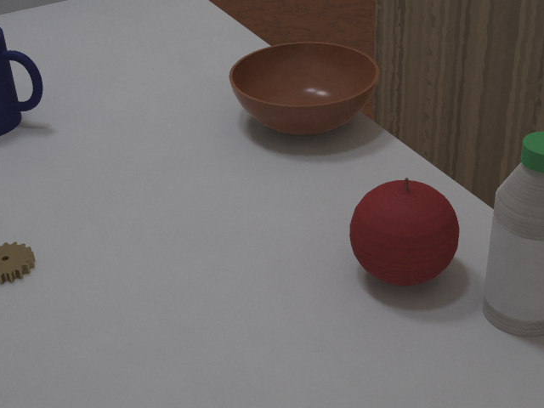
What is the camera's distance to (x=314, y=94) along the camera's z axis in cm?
91.4

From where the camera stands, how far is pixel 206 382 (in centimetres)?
58.7

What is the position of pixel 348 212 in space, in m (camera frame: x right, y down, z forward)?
(0.064, 0.007, 0.745)

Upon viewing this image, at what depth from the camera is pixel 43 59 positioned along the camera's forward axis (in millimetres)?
1035

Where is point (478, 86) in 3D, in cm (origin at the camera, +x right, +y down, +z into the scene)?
(29.8, -17.0, 128.7)

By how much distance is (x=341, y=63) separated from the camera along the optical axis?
90.8 cm

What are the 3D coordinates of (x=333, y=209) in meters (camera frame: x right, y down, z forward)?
(0.052, 0.005, 0.750)

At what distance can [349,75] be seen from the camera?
0.901 metres

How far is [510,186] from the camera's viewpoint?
1.878 feet

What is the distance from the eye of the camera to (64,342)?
24.58 inches

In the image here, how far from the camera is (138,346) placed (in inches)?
24.33

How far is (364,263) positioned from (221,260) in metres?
0.119

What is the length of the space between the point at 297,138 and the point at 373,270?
9.64 inches

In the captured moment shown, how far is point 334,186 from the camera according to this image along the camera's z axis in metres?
0.780
